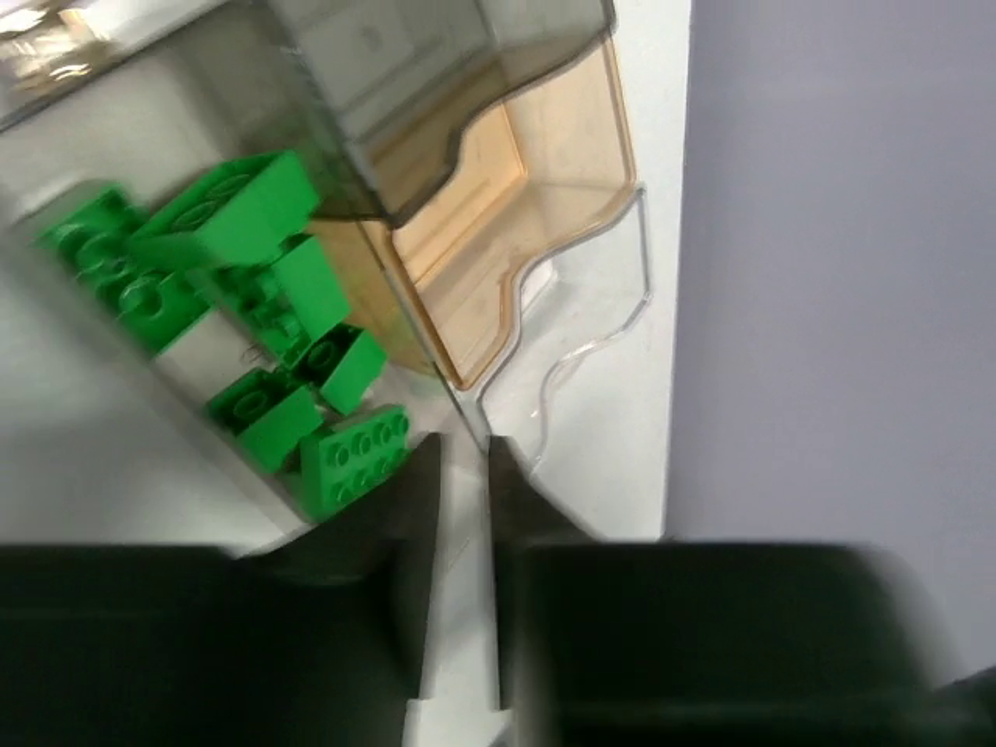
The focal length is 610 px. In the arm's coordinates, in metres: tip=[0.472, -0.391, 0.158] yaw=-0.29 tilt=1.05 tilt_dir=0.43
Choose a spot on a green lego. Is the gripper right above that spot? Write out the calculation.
Green lego: pixel (265, 408)
Going straight down, the gripper lands at: (196, 367)
Error right in the picture ≈ 0.010 m
Error up in the picture ≈ -0.014 m
Picture right, in the arm's axes = (cos(yaw), sin(yaw)) = (cos(-0.29), sin(-0.29)) = (0.958, -0.286)
Picture up, in the arm's axes = (-sin(yaw), cos(yaw)) = (0.286, 0.958)
Move = error right · picture right + error up · picture up = 0.010 · (0.958, -0.286) + (-0.014) · (0.286, 0.958) = (0.006, -0.016) m
New position = tip + move = (0.472, -0.391) + (0.006, -0.016) = (0.478, -0.407) m
Length of the move = √(0.006² + (-0.016)²) = 0.017 m
Lined up (within 0.02 m)? 0.017 < 0.02, so yes
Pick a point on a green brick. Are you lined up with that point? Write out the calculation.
Green brick: pixel (347, 458)
Going straight down, the gripper lands at: (196, 367)
Error right in the picture ≈ 0.037 m
Error up in the picture ≈ -0.039 m
Picture right, in the arm's axes = (cos(yaw), sin(yaw)) = (cos(-0.29), sin(-0.29)) = (0.958, -0.286)
Picture up, in the arm's axes = (-sin(yaw), cos(yaw)) = (0.286, 0.958)
Move = error right · picture right + error up · picture up = 0.037 · (0.958, -0.286) + (-0.039) · (0.286, 0.958) = (0.024, -0.048) m
New position = tip + move = (0.472, -0.391) + (0.024, -0.048) = (0.496, -0.439) m
Length of the move = √(0.024² + (-0.048)²) = 0.054 m
Lined up (within 0.02 m)? 0.054 ≥ 0.02, so no
